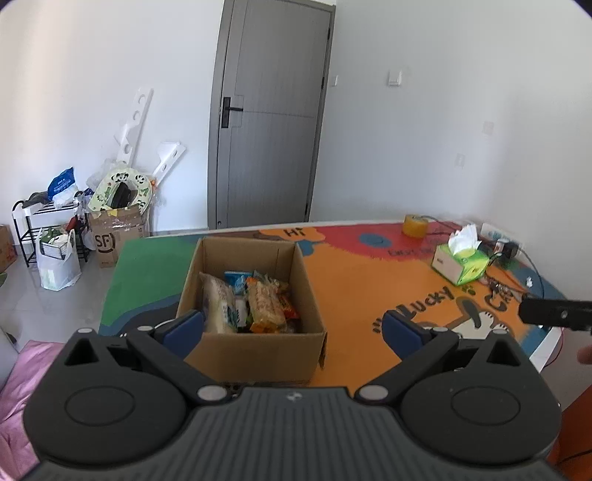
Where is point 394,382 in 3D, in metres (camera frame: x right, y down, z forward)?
(0.027, 0.036, 0.064)

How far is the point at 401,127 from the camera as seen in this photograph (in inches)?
49.71

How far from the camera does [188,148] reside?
175.2 centimetres

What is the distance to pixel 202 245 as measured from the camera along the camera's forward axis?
40.8 cm

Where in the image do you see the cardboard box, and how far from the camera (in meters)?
(255, 259), 0.433 meters

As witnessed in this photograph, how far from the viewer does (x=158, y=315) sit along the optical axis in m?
0.38

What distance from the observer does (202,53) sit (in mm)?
1458

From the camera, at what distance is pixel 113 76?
128.0 centimetres

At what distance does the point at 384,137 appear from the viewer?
4.581ft

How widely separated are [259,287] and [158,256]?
307mm

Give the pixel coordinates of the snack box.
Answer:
(255,333)

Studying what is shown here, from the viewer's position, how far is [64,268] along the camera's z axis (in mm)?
1287

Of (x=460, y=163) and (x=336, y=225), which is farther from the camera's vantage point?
(x=460, y=163)

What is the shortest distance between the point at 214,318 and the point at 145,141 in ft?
5.87

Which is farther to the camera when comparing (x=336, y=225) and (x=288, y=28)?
(x=288, y=28)

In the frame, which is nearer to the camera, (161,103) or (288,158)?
(161,103)

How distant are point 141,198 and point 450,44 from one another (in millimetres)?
1883

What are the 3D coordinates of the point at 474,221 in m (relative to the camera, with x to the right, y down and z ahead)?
(0.738, -0.106, 0.943)

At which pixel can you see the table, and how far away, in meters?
(363, 281), 0.539 meters

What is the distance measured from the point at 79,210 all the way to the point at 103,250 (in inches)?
12.67
